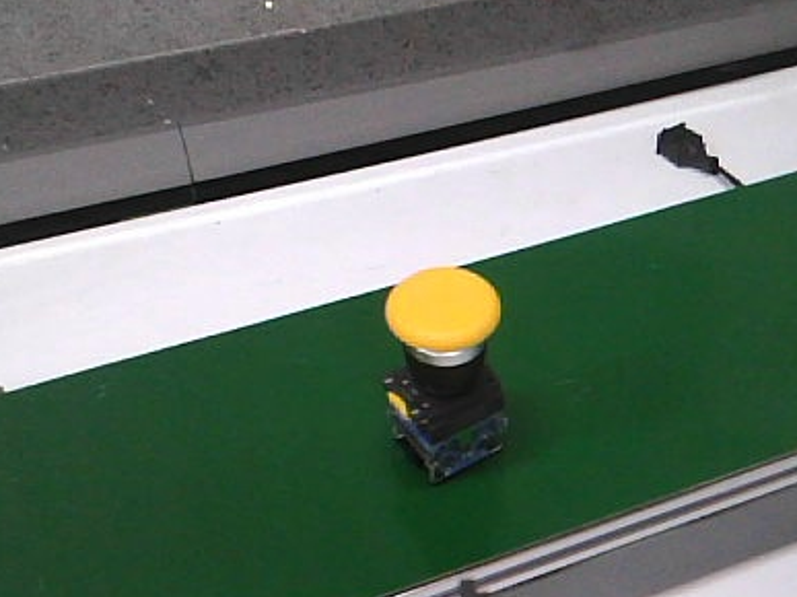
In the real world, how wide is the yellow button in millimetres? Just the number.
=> 36
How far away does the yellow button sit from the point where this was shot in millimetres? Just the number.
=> 320
